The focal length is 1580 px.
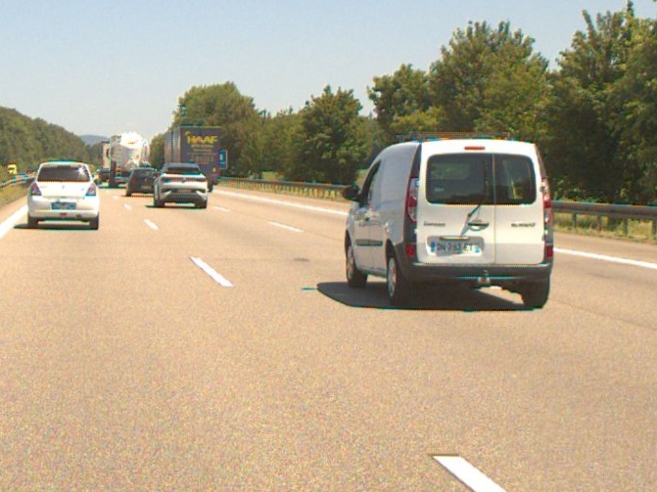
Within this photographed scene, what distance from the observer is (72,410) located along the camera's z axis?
987cm

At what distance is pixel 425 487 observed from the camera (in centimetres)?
779

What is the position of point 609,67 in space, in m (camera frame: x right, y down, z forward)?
(8.97, -5.55, 52.43)

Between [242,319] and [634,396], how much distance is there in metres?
5.72

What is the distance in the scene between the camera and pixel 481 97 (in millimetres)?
71341

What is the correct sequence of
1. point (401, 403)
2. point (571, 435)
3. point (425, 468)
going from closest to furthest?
point (425, 468), point (571, 435), point (401, 403)

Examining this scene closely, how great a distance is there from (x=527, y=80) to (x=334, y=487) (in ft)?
193

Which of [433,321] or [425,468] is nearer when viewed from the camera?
[425,468]

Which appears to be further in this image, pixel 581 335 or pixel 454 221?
pixel 454 221

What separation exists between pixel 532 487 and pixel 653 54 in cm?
4034

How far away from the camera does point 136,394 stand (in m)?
10.6

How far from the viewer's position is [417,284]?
1707 centimetres

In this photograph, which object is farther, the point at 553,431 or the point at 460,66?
the point at 460,66

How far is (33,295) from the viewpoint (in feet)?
60.1

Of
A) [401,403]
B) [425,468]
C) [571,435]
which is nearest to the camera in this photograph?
[425,468]

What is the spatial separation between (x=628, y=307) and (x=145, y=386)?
344 inches

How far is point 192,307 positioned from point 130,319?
1568 millimetres

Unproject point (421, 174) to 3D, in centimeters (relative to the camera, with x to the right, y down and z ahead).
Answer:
(98, -74, 1730)

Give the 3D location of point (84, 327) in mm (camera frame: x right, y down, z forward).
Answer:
(-2311, 748, 14969)

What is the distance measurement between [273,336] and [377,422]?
15.6 ft

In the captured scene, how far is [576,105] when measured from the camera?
53726 millimetres

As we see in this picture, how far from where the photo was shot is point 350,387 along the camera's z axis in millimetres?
11313

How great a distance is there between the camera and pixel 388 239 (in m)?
18.4
